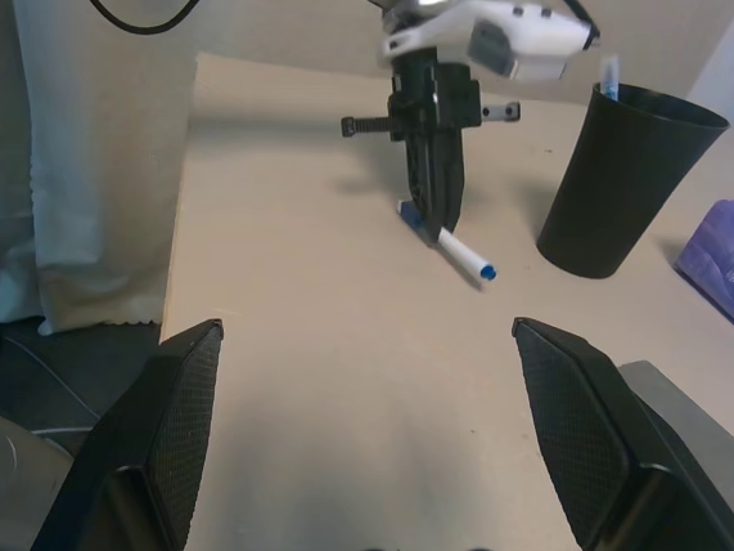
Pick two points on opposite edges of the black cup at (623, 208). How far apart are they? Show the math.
Real size ≈ 12.4 cm
Edges: (598, 277), (665, 94)
Size in pixels = sqrt((665 - 598)^2 + (277 - 94)^2) = 195 px
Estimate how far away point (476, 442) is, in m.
0.239
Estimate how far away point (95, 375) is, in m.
1.031
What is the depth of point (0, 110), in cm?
86.4
